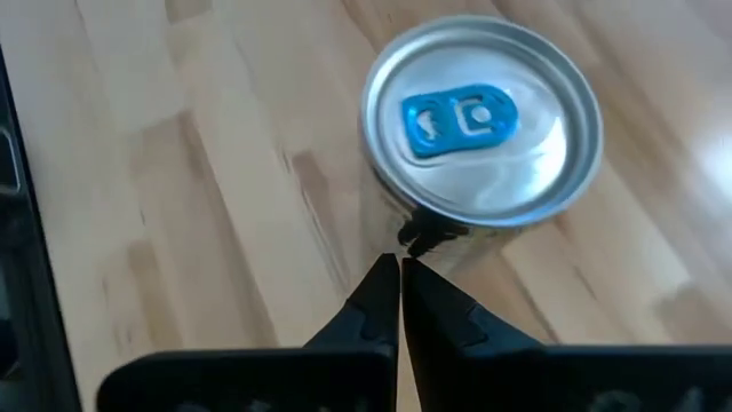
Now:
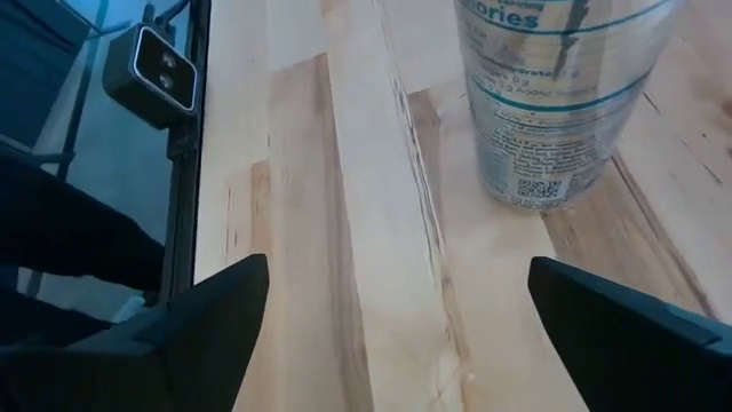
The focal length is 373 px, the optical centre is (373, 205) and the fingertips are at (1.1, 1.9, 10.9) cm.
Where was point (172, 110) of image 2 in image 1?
out of view
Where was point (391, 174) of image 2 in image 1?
[293, 239]
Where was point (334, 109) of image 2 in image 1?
[216, 179]
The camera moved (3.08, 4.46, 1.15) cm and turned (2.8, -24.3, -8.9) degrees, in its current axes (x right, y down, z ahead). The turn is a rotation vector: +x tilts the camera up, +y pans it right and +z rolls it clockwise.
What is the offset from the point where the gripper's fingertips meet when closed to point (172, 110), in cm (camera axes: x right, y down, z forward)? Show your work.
Match in image 1: out of view, so can't triangulate
Depth ≈ 23.3 cm
Right of the camera ≈ -12.7 cm
Down from the camera ≈ -6.0 cm
From the fingertips = (right, down, depth) - fingertips = (-12.7, -6.0, 23.3) - (1.1, 1.9, 10.9) = (-13.8, -7.9, 12.4) cm
Between the fingers? no
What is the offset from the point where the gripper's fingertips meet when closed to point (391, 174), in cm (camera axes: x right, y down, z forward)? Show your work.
Match in image 1: (293, 239)
Lens distortion: small
With the camera's turn undone = (293, 239) rotated by (-2.8, 24.3, 8.9) degrees = (447, 257)
Disparity in y = 257 - 174 = 83 px
Pixels from centre = 257 - 205 = 52 px
Depth = (focal length × move down - pixels from centre × move ahead) / disparity = (373 × 4.46 - 52 × 1.15) / 83 = (1663.58 - 59.8) / 83 = 1603.78 / 83 = 19.3 cm
Right of the camera = (x - centre x) × depth / focal length = (391 - 373) × 19.3 / 373 = 0.9 cm
Down from the camera = (y - centre y) × depth / focal length = (174 - 205) × 19.3 / 373 = -1.6 cm
From the fingertips = (right, down, depth) - fingertips = (0.9, -1.6, 19.3) - (1.1, 1.9, 10.9) = (-0.2, -3.5, 8.4) cm
Between the fingers? no
